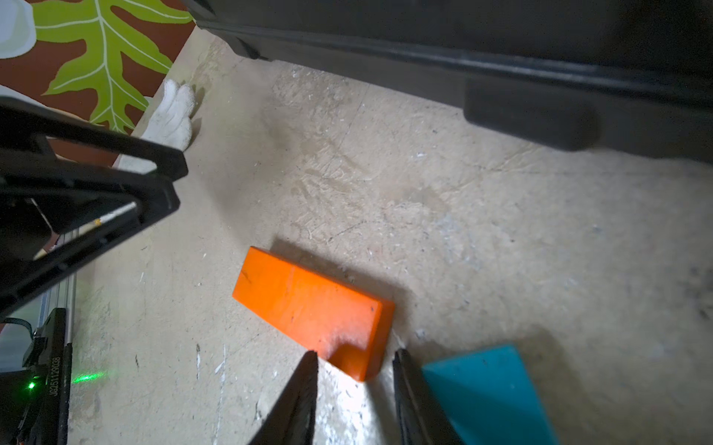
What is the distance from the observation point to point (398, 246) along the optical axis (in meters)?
0.114

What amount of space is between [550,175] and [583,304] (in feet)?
0.137

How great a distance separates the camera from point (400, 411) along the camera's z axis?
86 mm

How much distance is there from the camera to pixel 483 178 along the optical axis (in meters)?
0.103

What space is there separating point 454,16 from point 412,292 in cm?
8.7

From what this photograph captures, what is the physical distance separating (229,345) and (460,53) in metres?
0.178

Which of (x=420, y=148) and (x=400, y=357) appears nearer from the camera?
(x=400, y=357)

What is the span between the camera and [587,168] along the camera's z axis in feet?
0.281

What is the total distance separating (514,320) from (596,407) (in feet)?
0.088

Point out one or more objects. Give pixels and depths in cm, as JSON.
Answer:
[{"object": "blue block", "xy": [489, 392], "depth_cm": 7.1}]

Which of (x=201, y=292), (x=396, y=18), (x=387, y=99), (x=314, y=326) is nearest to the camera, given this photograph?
(x=396, y=18)

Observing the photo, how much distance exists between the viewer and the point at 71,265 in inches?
4.18

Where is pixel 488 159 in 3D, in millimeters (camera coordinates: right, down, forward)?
(56, -24, 104)

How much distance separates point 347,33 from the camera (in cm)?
10.2

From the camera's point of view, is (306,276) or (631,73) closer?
(631,73)

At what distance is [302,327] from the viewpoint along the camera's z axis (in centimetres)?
11.1

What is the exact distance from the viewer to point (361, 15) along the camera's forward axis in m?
0.089

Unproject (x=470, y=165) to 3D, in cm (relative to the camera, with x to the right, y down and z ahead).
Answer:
(5.0, -2.2, 10.7)
